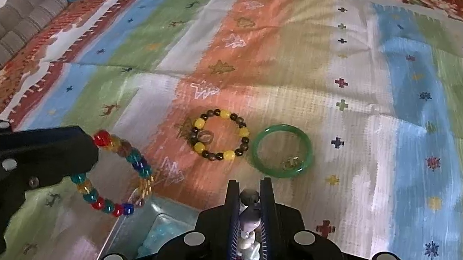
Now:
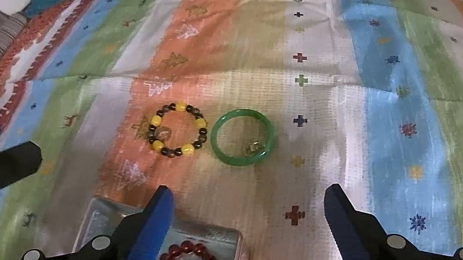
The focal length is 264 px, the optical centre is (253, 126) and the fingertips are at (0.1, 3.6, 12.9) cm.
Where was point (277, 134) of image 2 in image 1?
[315, 153]
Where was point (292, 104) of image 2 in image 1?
[331, 126]
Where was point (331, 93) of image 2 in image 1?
[368, 121]
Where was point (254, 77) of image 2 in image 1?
[298, 95]
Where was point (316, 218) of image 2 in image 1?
[344, 234]
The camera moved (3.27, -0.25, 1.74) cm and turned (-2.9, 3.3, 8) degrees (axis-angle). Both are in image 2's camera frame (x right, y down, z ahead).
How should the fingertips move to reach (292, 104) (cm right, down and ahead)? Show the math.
Same point in image 1: (331, 126)
Lens distortion: too large to triangulate
Depth ≈ 32.2 cm
Right of the camera = (x − centre x) × depth ÷ focal length = (292 − 253) × 32.2 ÷ 264 = 4.8 cm
Down from the camera = (y − centre y) × depth ÷ focal length = (104 − 126) × 32.2 ÷ 264 = -2.7 cm
From the fingertips = (right, down, depth) − fingertips = (4.8, -2.7, 32.2) − (0.1, 3.6, 12.9) = (4.7, -6.3, 19.3) cm
Between the fingers? no
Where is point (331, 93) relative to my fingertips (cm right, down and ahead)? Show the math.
Same point in image 1: (368, 121)
Lens distortion: too large to triangulate
Depth ≈ 31.5 cm
Right of the camera ≈ 9.7 cm
Down from the camera ≈ -4.0 cm
From the fingertips = (right, down, depth) − fingertips = (9.7, -4.0, 31.5) − (0.1, 3.6, 12.9) = (9.6, -7.6, 18.6) cm
Between the fingers? no
